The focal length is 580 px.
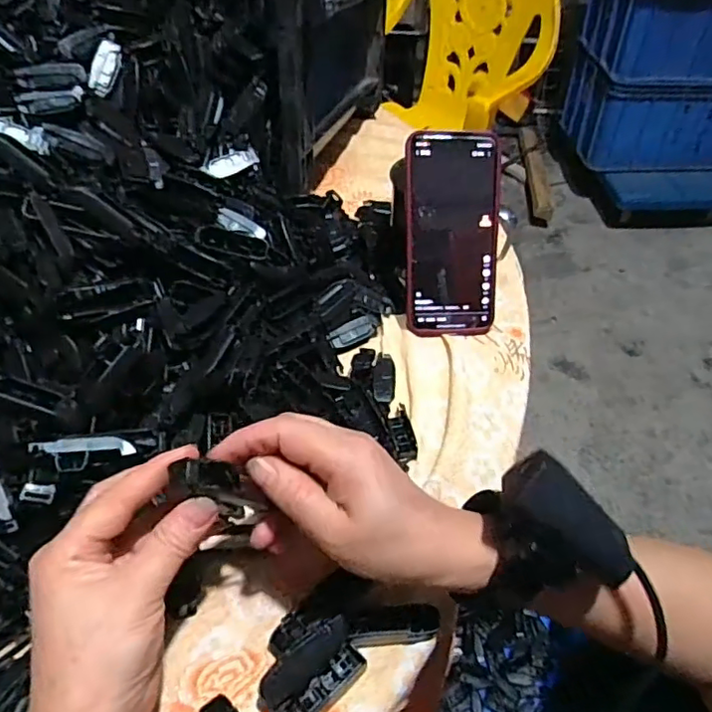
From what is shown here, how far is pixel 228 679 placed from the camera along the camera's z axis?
319 mm

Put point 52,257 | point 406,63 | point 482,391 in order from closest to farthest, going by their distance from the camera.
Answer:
point 52,257, point 482,391, point 406,63

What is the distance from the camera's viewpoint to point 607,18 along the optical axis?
1872 millimetres

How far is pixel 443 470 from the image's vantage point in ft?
1.312

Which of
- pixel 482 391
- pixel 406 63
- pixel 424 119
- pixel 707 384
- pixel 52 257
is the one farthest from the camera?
pixel 406 63

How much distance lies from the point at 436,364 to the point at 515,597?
223mm

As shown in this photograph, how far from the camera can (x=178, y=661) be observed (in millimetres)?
327

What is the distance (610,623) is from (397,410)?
0.207 meters

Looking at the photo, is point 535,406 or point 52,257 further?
point 535,406

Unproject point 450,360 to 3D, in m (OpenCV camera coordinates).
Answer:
(0.080, 0.004, 0.477)

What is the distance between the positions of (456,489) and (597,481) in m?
1.090

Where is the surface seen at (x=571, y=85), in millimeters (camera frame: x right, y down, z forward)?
(844, -1052, 2228)

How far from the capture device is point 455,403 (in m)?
0.442

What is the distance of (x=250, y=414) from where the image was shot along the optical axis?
0.398 meters

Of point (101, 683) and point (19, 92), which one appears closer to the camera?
point (101, 683)

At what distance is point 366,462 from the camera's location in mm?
275

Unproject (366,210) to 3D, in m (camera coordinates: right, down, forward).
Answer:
(0.014, -0.151, 0.615)

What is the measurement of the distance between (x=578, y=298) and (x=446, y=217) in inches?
59.17

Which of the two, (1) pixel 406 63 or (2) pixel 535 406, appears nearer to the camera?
(2) pixel 535 406

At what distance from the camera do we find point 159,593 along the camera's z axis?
26.6 centimetres

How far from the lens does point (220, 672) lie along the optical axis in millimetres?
322

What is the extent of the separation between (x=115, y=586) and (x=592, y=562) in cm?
21.5

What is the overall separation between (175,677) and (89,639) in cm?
9.9
